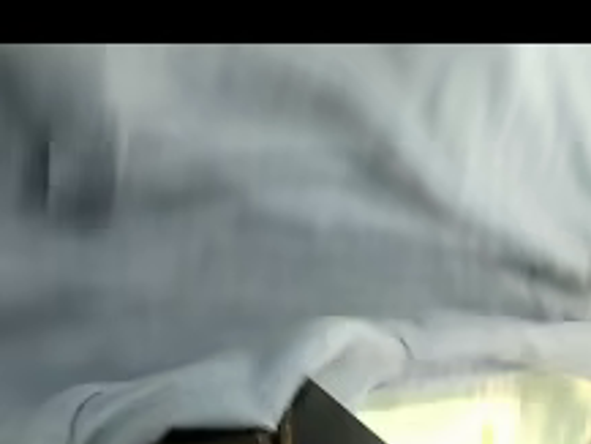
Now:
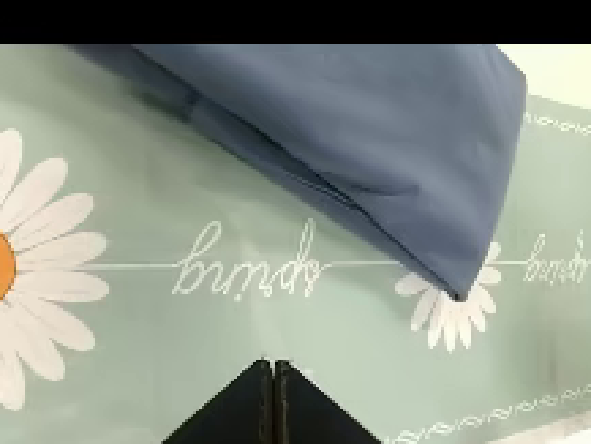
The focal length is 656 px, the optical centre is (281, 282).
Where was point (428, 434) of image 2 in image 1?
out of view
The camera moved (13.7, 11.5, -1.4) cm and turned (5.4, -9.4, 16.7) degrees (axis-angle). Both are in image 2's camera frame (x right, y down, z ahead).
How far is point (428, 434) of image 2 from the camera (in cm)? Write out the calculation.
In image 1: out of view, so can't triangulate
Estimated depth ≈ 43.9 cm
